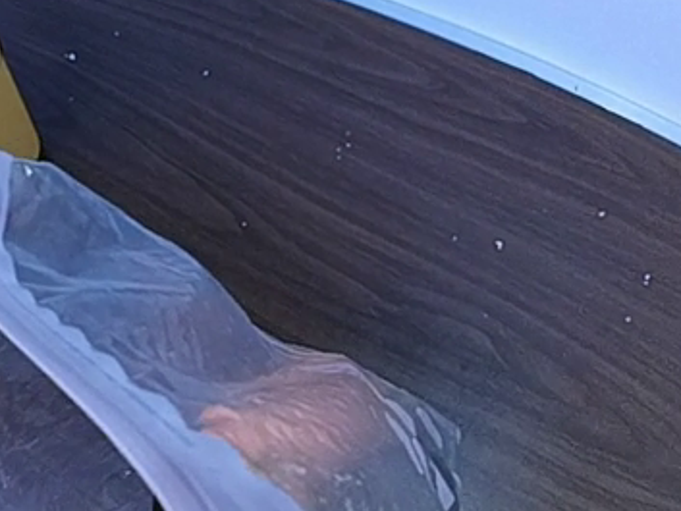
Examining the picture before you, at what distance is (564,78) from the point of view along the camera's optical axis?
52.0 cm

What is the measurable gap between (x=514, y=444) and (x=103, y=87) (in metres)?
0.434

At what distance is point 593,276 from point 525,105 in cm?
15.3

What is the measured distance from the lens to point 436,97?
0.512m

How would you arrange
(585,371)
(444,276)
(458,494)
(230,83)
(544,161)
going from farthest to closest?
(230,83) > (544,161) > (444,276) > (585,371) > (458,494)

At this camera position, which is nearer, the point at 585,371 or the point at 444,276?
the point at 585,371

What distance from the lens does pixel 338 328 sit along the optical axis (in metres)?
0.429

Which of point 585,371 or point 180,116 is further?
point 180,116

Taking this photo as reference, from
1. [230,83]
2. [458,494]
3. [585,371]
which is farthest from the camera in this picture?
[230,83]

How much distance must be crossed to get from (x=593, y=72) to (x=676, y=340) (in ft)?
0.761

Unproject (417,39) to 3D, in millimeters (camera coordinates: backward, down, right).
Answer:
(-541, -184, 70)

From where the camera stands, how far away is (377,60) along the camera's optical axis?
53.1 cm

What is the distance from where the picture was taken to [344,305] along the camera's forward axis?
17.14 inches

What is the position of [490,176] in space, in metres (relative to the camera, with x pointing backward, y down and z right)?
(-0.478, -0.057, 0.113)

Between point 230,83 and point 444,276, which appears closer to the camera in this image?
point 444,276

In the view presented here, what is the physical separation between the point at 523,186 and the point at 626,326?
127mm

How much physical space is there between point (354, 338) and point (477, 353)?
8.1 centimetres

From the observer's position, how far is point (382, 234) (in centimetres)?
45.8

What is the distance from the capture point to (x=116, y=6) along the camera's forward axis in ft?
1.896

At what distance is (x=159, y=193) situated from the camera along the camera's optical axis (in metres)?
0.479

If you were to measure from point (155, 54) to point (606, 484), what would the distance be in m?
0.493

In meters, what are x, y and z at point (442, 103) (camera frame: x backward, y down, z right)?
(-0.509, -0.120, 0.083)

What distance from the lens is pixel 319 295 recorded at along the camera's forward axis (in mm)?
439
